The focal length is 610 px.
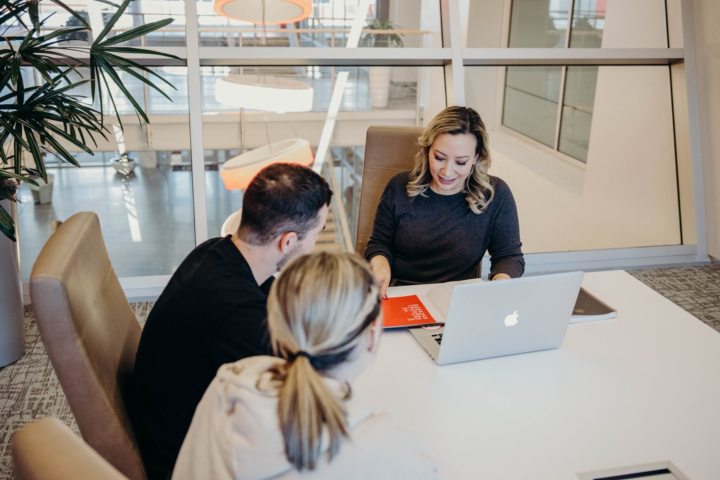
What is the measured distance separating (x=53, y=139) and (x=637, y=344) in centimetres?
200

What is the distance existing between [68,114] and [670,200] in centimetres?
340

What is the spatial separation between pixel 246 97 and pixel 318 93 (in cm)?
38

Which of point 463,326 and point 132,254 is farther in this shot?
point 132,254

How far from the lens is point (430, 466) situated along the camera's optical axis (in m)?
0.87

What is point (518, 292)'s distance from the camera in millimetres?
1344

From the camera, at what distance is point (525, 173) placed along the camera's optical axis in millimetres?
3637

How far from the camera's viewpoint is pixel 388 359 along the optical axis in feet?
4.80

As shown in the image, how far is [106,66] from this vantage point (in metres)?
2.15

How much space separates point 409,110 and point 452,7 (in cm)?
58

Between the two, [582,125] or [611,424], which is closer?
[611,424]

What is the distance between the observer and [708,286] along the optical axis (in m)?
3.43

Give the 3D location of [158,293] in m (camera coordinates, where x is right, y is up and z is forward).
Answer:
(-1.08, -0.28, 3.24)

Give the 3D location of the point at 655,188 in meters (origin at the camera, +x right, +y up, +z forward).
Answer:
(1.84, 0.32, 3.78)

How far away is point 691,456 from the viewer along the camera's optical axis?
116cm

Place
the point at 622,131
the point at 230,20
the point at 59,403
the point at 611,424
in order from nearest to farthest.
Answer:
the point at 611,424, the point at 59,403, the point at 230,20, the point at 622,131

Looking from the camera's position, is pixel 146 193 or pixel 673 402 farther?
pixel 146 193

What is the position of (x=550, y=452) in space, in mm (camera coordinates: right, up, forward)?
(365, -407, 1161)

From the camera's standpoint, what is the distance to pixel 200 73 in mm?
3090

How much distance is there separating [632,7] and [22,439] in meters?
3.84

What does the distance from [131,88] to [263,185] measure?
84.3 inches

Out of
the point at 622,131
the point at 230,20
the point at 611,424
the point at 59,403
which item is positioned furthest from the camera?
the point at 622,131

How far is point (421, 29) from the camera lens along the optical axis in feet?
10.9
